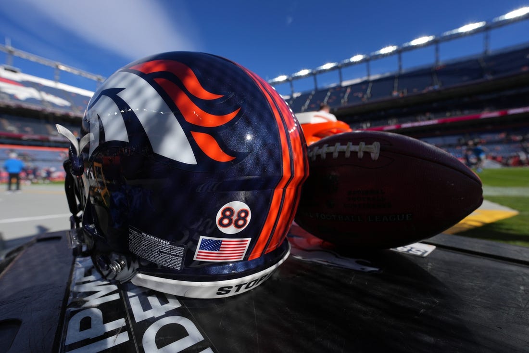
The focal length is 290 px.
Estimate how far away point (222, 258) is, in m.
0.30
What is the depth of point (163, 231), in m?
0.29
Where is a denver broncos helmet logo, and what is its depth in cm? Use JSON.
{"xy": [159, 113], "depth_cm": 28.4}
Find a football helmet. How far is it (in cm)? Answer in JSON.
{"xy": [186, 177], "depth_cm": 28.0}
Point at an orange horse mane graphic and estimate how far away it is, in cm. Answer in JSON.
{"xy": [189, 105], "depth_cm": 28.5}
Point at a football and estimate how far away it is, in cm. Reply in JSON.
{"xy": [384, 189], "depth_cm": 37.0}
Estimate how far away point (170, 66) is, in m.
0.31
